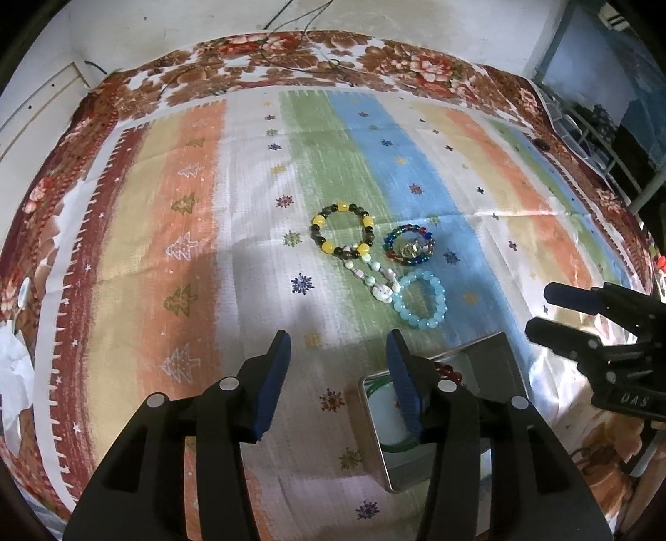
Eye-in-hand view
[request] How far from the camera would you say the bed near (174,233) is? Use inches. A rough figure will do. Just the number.
[reply] 10
[request] Work out how far the tin near (491,353) is from the camera's viewpoint. Use inches. A rough figure will do. Just the number.
[reply] 8
[request] Let me know the depth of point (285,469). Use inches. A rough figure will do. Just the number.
[reply] 7
[request] hey which is further back, point (242,418) or point (272,230)
[reply] point (272,230)
[request] Can you tell me which is farther away, point (177,294) or point (406,170)?
[reply] point (406,170)
[request] Along the viewing direction, how far away is point (311,205)? Use inches. A rough figure will do. Just the number.
[reply] 12
[request] Checking: how far is point (341,251) from my camera right now? Use inches. A rough figure will do. Just the number.
[reply] 11
[request] Let me check the distance from the tin near (491,353) to the bed near (174,233). Use inches. A rough figure will do. Just the number.
[reply] 15
